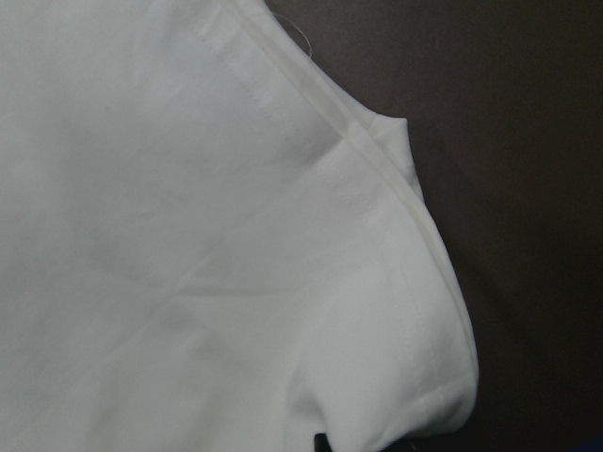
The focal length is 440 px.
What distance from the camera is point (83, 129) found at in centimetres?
22.6

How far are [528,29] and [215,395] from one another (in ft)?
0.755

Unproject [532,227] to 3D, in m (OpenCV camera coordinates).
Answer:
(0.108, 0.001, 0.204)

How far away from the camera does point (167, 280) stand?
0.719 feet

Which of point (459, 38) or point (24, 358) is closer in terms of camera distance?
point (459, 38)

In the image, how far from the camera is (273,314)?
211 millimetres

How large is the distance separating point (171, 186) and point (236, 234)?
4.2 centimetres

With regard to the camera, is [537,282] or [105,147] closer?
[537,282]

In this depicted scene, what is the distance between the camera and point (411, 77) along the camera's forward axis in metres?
0.210

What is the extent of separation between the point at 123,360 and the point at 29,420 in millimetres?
59

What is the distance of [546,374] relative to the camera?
20.3cm

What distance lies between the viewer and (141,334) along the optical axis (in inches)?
8.69

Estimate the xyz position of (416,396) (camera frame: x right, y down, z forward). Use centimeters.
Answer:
(4.1, 6.3, 15.8)

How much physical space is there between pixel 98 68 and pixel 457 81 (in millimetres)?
180

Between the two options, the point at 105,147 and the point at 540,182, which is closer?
the point at 540,182

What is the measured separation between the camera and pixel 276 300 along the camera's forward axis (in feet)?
0.695

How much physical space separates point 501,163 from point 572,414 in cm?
12.2

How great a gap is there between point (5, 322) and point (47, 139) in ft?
0.325

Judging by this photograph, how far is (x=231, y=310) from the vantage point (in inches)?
8.47

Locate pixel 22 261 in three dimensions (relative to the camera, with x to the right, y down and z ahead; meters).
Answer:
(-0.148, 0.019, 0.229)

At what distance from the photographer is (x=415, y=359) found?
0.163 meters
